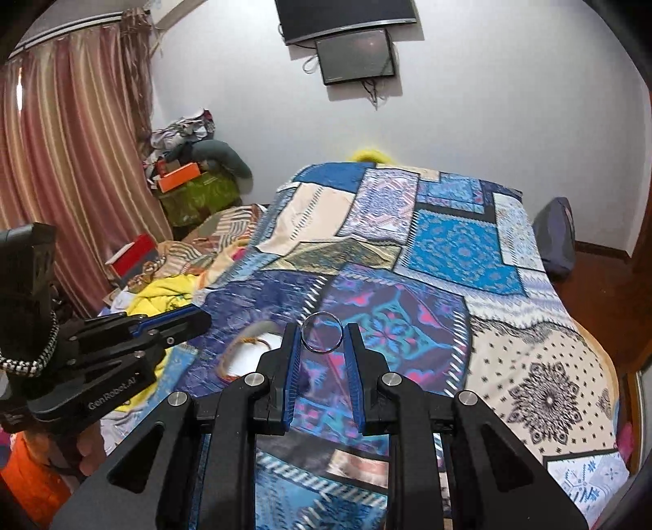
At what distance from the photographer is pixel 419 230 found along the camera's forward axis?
569 mm

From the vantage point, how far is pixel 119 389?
0.085 m

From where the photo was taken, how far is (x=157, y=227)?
64.23 inches

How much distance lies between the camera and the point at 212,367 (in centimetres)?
29.8

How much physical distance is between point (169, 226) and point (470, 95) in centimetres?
218.2

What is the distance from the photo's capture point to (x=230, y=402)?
0.066m

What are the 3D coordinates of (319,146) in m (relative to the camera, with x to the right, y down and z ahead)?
(0.008, -0.765, 1.429)

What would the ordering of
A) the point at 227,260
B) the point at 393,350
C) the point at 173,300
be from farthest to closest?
the point at 227,260
the point at 173,300
the point at 393,350

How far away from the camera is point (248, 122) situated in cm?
147.2

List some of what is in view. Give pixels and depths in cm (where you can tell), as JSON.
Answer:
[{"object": "bed", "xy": [509, 347], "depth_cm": 23.7}, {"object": "shiny silver ring", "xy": [321, 332]}]

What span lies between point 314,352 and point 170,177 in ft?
5.146

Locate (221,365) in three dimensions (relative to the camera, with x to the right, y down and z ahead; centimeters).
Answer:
(-11.5, 11.4, 26.7)

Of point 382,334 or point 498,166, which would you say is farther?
point 498,166

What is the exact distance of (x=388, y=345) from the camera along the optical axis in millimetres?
272

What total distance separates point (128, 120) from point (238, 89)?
3.194 feet

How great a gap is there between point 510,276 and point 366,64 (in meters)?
1.198

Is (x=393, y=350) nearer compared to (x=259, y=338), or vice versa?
(x=393, y=350)

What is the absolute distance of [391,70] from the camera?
92.6cm
